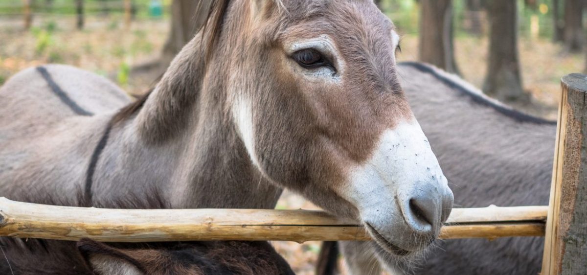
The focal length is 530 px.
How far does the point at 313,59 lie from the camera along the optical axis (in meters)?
2.03

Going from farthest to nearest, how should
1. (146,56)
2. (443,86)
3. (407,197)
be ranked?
(146,56), (443,86), (407,197)

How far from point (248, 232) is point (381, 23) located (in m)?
1.00

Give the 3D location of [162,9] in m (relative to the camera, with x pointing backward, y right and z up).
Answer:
(-23.31, -5.76, 5.64)

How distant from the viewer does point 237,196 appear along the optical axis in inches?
97.3

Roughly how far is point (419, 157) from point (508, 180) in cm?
185

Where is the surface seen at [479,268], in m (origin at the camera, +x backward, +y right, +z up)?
(-3.28, 1.15, -0.81)

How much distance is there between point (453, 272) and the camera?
3.38 meters

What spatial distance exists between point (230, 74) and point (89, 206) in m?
0.83

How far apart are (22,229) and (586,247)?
6.94 ft

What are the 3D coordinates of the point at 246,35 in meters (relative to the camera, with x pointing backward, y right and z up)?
(-2.27, -0.20, 0.44)

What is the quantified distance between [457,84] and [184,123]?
264cm

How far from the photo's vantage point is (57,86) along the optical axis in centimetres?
389

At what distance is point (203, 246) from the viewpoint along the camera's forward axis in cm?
201

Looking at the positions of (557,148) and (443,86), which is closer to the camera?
(557,148)

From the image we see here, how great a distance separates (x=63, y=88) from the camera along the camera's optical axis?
155 inches

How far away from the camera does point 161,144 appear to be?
268 centimetres

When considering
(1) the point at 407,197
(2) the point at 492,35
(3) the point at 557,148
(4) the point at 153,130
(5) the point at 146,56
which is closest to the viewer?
(1) the point at 407,197

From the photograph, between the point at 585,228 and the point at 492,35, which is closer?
the point at 585,228

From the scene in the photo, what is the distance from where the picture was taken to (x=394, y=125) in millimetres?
1894

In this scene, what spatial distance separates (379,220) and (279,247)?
3080 mm

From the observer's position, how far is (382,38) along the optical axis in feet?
6.95

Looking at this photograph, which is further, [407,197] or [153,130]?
[153,130]
